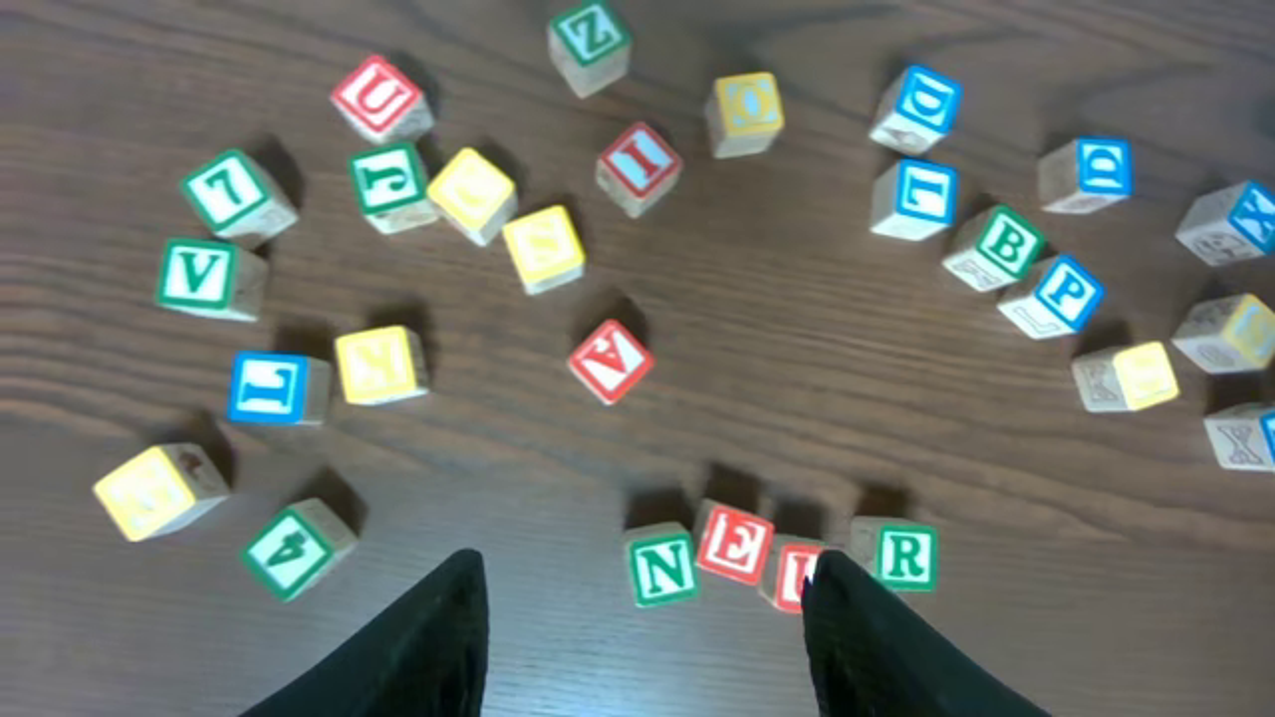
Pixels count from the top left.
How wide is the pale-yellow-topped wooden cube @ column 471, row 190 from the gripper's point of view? 4 cm
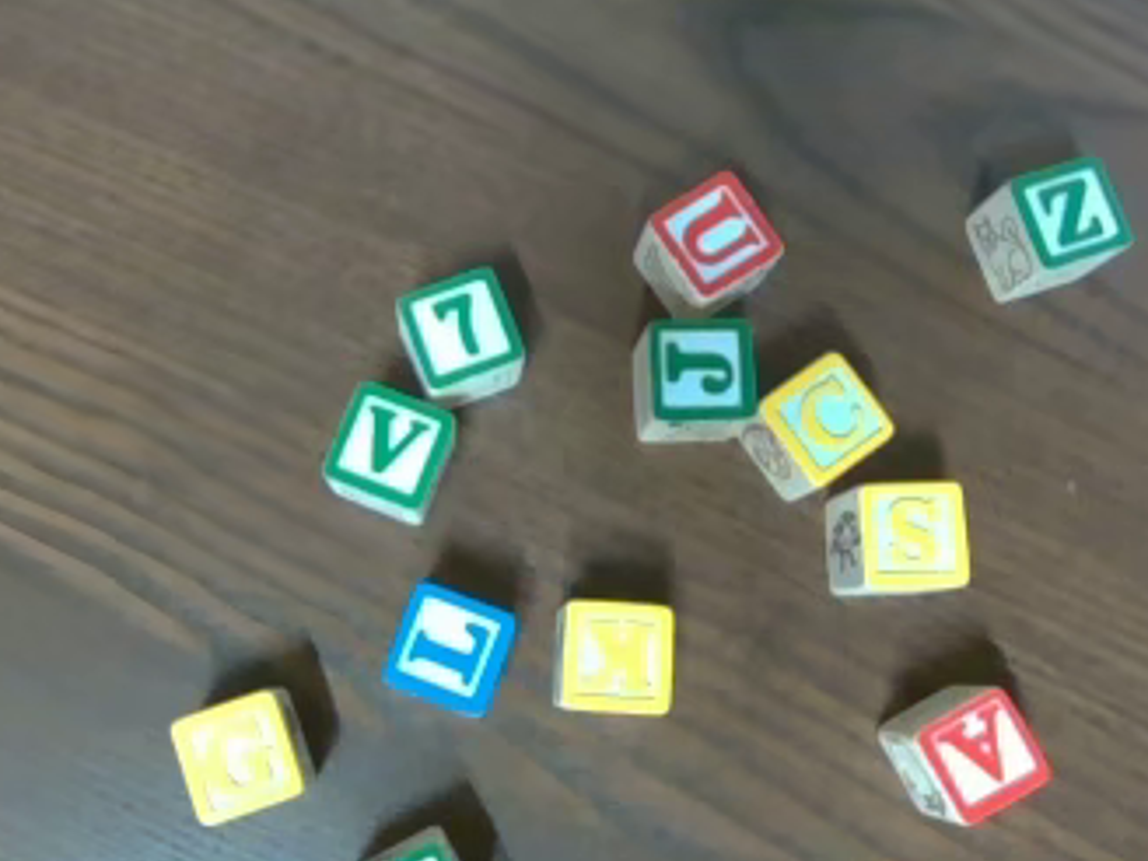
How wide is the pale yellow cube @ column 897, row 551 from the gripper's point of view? 4 cm
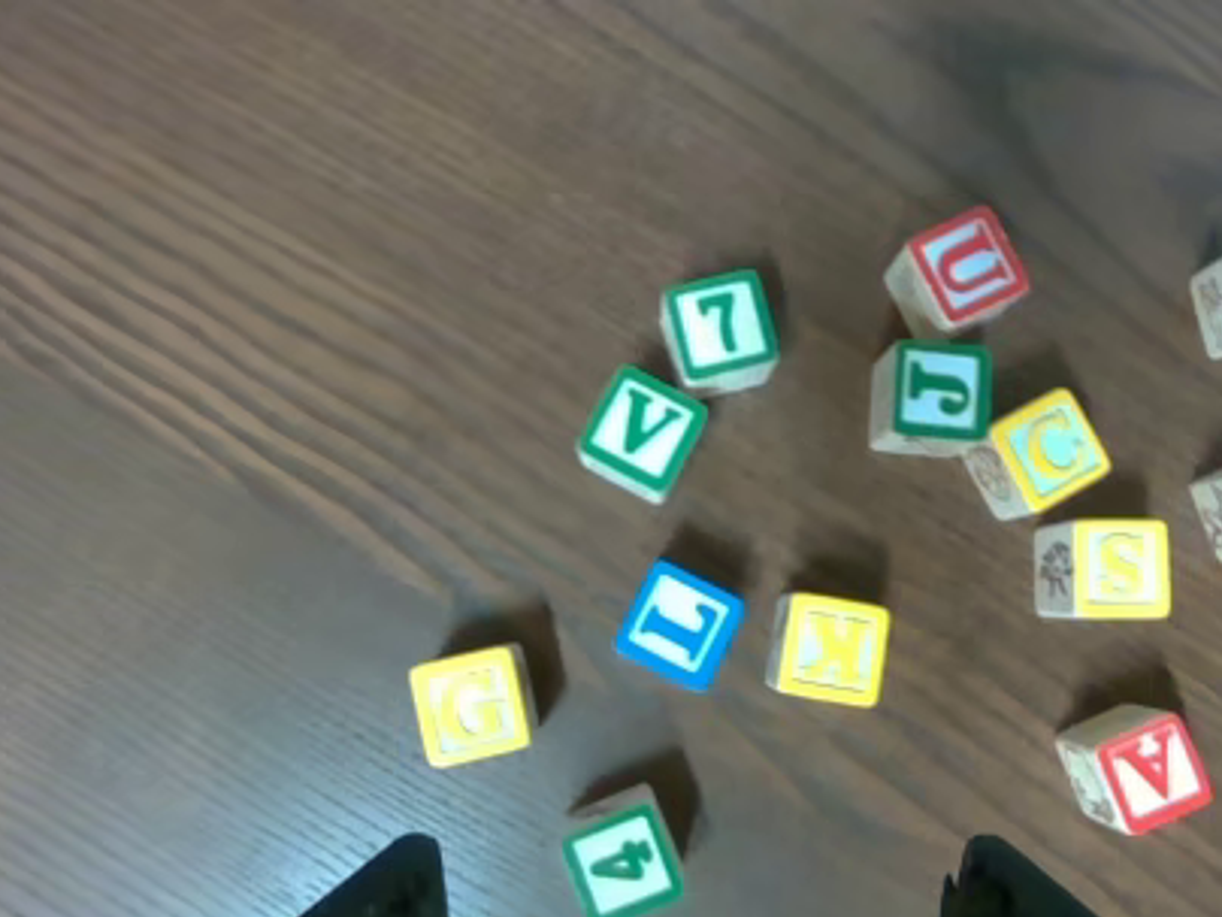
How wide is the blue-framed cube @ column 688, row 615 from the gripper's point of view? 3 cm
